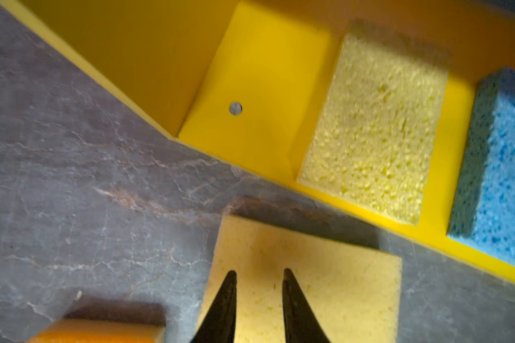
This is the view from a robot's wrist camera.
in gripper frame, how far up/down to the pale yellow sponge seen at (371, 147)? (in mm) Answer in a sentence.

The TCP, moving up or down in the gripper frame to center on the pale yellow sponge seen at (371, 147), needs to go 45 mm up.

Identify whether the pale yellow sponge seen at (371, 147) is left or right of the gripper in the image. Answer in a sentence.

In the photo, the pale yellow sponge seen at (371, 147) is found to the right of the gripper.

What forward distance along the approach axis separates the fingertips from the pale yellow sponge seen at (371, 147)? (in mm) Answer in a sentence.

The axial distance from the jaws to the pale yellow sponge seen at (371, 147) is 54 mm.

